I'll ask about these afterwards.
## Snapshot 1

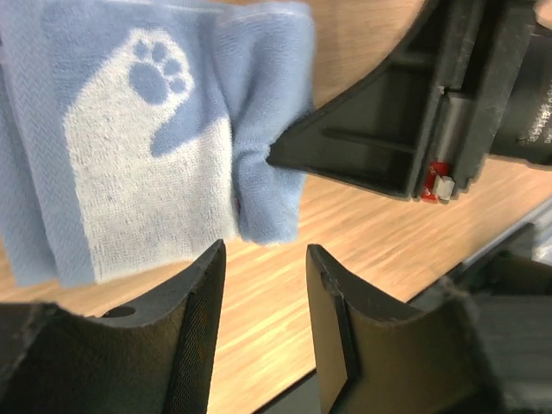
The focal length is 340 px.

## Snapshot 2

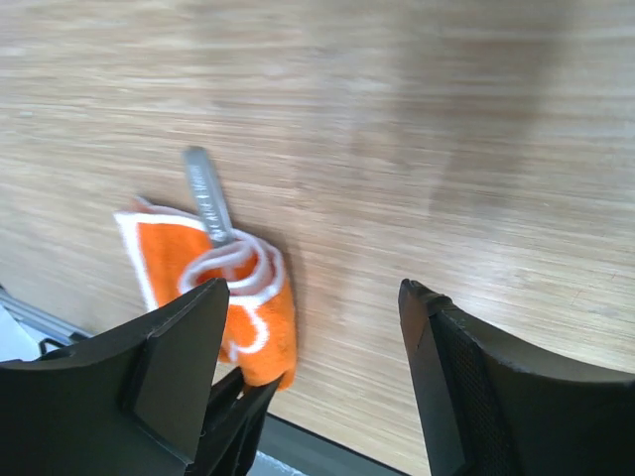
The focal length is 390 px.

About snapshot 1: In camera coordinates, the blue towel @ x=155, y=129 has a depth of 6.8 inches.
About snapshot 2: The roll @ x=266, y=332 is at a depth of 8.6 inches.
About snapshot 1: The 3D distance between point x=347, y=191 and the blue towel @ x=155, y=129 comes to 6.0 inches.
